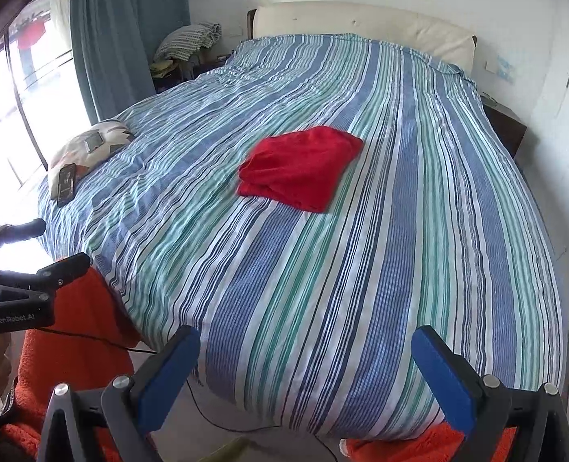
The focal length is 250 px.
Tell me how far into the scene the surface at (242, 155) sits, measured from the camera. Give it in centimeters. 57.2
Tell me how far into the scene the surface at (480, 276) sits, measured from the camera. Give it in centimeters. 30.4
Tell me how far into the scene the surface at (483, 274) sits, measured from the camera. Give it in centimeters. 30.6
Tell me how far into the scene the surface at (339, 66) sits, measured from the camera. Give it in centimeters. 114.1
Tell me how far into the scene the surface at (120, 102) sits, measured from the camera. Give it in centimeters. 148.6
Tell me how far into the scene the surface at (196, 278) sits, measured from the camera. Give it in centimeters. 35.8
